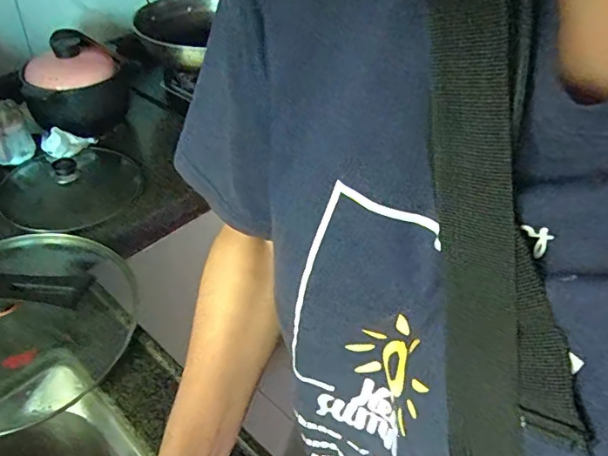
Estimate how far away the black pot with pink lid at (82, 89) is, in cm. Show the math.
Endpoints: (75, 29), (75, 135)
Actual size: about 22.1 cm
Size in pixels = 135 - 29 = 106 px
Focal length: about 510 px
Depth = focal length * actual size / size in pixels = 510 * 22.1 / 106 = 106.3 cm
